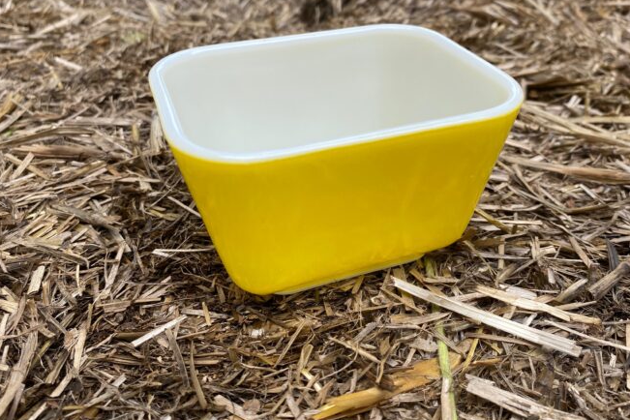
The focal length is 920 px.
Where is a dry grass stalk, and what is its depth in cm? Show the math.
Pixel: (492, 320)
Edges: (393, 282), (579, 351)
Apparent span = sqrt((579 - 393)^2 + (351 - 282)^2) = 198 px
Real span ≈ 6.2 cm
Depth = focal length * real span / apparent span = 920 * 6.2 / 198 = 28.8 cm
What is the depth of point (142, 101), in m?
0.402
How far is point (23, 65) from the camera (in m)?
0.420
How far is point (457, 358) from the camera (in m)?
0.282
